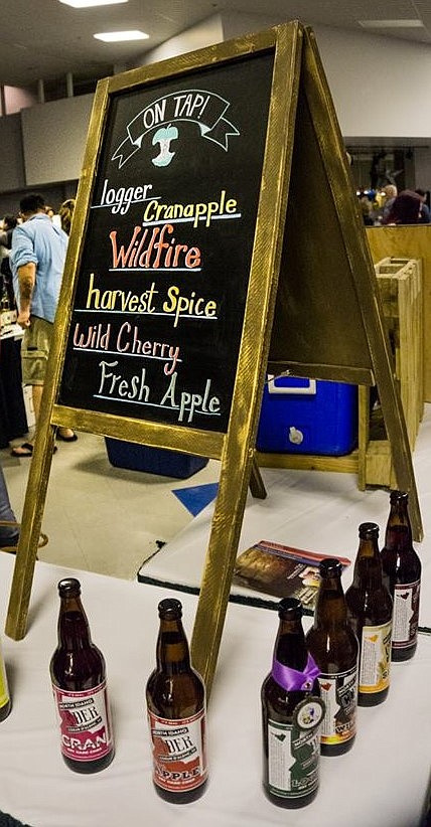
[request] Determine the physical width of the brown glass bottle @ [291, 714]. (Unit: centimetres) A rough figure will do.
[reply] About 9cm.
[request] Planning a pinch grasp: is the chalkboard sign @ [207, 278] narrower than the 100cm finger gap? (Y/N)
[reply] Y.
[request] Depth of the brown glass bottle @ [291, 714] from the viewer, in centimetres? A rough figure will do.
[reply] About 155cm.
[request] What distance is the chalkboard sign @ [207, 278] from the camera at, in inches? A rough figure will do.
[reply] About 74in.
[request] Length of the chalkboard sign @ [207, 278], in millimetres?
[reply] About 1143mm.
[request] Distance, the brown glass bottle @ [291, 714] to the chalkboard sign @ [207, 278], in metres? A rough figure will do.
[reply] About 0.74m.
